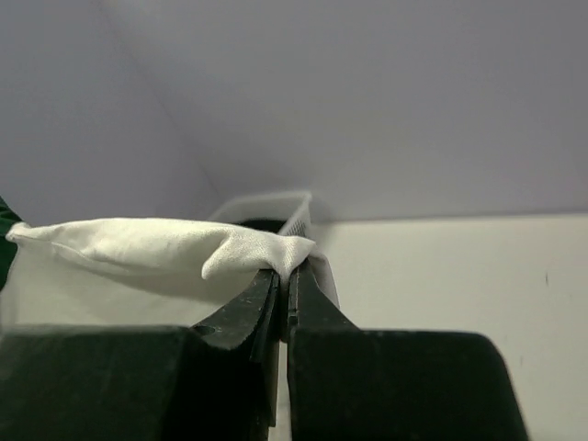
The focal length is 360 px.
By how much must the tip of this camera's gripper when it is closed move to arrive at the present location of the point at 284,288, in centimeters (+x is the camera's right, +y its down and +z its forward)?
(0.0, 0.3, -3.7)

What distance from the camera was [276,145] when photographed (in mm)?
912

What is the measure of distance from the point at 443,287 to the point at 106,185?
81.1 centimetres

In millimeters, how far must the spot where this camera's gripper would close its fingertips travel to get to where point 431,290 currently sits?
550

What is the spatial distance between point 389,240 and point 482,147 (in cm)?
26.5

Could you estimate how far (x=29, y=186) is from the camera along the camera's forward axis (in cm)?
77.0

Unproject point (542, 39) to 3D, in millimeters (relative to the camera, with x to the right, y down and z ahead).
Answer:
(355, -265, 526)

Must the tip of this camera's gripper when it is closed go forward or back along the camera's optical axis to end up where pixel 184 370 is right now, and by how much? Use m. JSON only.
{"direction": "back", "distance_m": 0.116}

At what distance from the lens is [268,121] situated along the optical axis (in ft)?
2.859

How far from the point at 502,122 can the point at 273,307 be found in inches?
26.56

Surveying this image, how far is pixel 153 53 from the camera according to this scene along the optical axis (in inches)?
35.25

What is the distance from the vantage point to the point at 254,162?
3.249 feet

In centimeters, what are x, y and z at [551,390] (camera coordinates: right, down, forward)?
(30.3, 20.9, 43.3)

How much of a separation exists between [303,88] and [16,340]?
78.9cm

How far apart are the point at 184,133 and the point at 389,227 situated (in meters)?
0.642

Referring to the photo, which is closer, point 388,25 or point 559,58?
point 559,58

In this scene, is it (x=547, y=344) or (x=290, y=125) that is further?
(x=290, y=125)

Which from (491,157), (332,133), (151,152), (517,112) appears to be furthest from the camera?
(151,152)

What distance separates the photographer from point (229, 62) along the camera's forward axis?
80.9cm

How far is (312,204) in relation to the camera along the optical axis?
99.4cm

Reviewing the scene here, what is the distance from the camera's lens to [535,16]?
51.4 centimetres

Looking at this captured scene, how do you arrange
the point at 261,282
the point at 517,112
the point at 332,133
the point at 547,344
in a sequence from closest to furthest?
1. the point at 261,282
2. the point at 547,344
3. the point at 517,112
4. the point at 332,133

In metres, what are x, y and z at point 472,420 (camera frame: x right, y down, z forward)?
(0.014, 0.016, 0.029)

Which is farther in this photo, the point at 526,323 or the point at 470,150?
the point at 470,150

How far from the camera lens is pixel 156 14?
0.810m

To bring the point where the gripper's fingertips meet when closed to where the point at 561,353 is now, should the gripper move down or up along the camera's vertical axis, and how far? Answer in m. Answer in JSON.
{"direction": "down", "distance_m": 0.155}

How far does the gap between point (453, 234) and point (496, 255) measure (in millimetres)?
104
